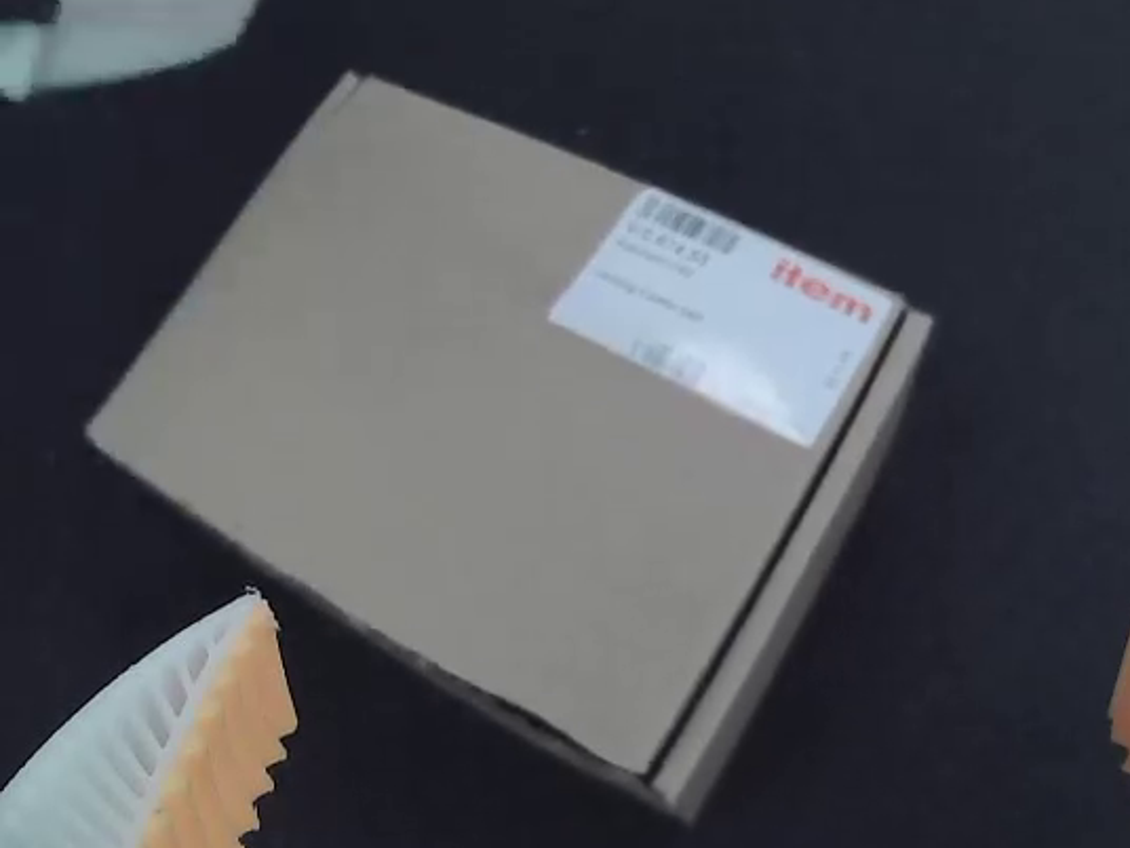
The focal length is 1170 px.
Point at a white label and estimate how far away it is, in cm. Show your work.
Pixel: (696, 298)
Edges: (599, 248), (854, 375)
Apparent size = √((854 - 599)² + (375 - 248)²) = 285 px
Real size ≈ 6.7 cm
Depth = focal length · real size / apparent size = 1170 · 6.7 / 285 = 27.5 cm
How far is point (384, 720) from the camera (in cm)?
33.3
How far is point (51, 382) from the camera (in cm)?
38.1
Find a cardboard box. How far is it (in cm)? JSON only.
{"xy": [555, 425], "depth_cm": 25.6}
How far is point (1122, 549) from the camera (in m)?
0.341
